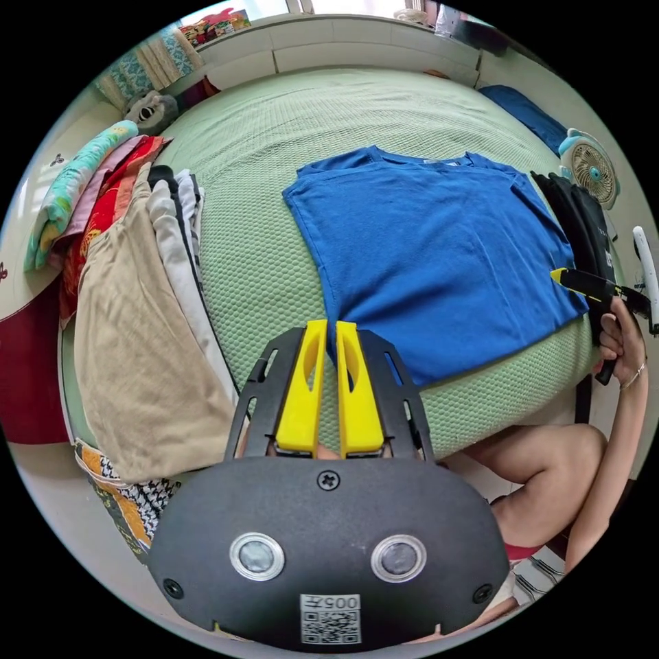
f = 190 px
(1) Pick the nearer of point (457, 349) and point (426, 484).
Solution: point (426, 484)
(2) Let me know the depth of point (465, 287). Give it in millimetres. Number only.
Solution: 195
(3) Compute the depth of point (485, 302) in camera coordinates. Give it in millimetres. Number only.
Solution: 191
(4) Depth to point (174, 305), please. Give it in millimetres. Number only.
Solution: 147
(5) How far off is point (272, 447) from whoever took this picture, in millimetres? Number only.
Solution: 62
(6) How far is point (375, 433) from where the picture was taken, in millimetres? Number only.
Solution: 66
